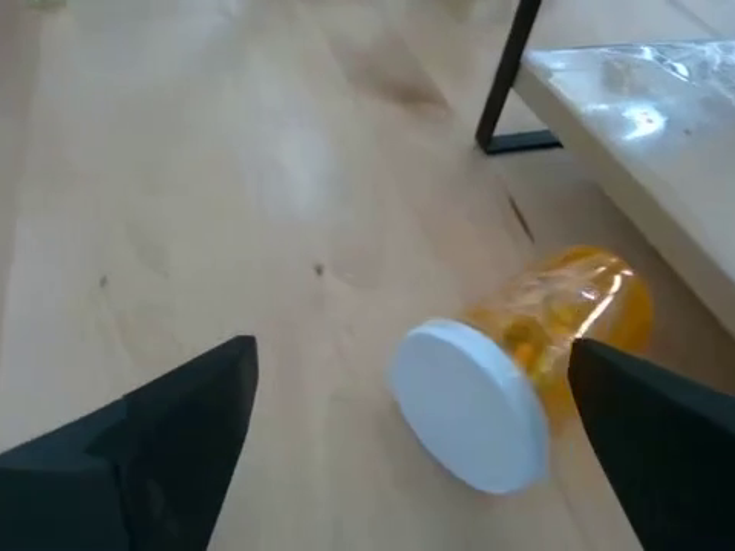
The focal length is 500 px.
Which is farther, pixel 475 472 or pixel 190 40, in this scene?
pixel 190 40

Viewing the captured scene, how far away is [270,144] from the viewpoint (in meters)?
0.217

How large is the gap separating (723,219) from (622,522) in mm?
95

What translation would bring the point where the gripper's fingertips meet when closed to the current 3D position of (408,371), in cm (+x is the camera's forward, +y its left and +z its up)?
(2.3, 0.1, -0.6)

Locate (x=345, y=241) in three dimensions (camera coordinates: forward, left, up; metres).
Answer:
(0.187, 0.008, 0.013)

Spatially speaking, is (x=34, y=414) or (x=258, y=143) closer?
(x=34, y=414)

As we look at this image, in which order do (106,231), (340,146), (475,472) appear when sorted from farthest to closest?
(340,146)
(106,231)
(475,472)

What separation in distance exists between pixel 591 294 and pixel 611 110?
8.7 cm

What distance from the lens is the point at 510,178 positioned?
0.728 feet

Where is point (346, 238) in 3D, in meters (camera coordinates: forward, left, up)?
(0.188, 0.008, 0.014)

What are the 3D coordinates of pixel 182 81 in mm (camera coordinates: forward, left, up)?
(239, 88, 93)

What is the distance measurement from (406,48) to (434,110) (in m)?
0.062

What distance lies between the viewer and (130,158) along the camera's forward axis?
201 mm

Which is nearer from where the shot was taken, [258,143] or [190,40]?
[258,143]

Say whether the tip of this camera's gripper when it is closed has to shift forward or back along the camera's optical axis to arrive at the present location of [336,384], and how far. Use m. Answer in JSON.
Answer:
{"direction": "forward", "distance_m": 0.041}

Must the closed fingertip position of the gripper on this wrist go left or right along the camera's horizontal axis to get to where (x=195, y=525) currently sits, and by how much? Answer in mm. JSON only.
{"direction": "left", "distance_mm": 38}

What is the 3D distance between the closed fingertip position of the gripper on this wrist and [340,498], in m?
0.048

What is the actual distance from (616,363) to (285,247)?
120 mm

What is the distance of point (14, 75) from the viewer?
228 millimetres

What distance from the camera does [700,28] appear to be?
35.8cm

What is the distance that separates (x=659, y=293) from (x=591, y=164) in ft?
0.188

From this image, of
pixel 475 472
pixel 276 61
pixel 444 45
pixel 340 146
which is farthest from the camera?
pixel 444 45

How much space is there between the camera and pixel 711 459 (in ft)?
0.231

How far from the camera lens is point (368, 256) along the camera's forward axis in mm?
183

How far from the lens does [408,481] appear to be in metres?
0.135

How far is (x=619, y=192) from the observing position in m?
0.165

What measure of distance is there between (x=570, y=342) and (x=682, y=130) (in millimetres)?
112
